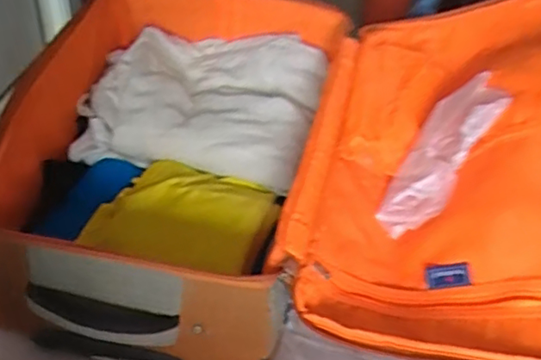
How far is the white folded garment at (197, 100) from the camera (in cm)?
87.7
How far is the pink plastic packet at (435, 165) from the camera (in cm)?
68.4
